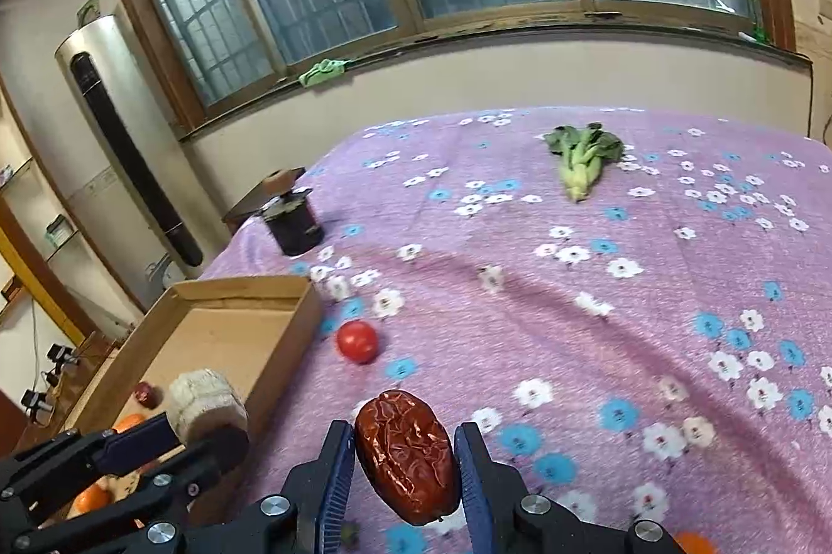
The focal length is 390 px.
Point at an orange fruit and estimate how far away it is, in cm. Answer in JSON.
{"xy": [697, 544], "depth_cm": 11.7}
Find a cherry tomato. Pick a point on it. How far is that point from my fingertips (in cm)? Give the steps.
Where the fingertips would meet: pixel (404, 439), depth: about 12.9 cm
Cherry tomato: pixel (354, 338), depth: about 26.3 cm
Ahead = object depth - fingertip depth = 26.3 - 12.9 = 13.4 cm
Right of the fingertips: about -3.3 cm
Down from the fingertips: about -3.3 cm
Total distance = sqrt(ahead^2 + right^2 + down^2) = sqrt(13.4^2 + (-3.3)^2 + (-3.3)^2) = 14.2 cm
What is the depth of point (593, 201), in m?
0.325
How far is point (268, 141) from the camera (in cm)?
155.2
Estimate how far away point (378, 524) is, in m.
0.189
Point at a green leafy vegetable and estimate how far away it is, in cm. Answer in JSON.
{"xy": [585, 147], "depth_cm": 36.0}
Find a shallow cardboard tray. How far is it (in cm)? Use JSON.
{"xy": [250, 329], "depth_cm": 33.8}
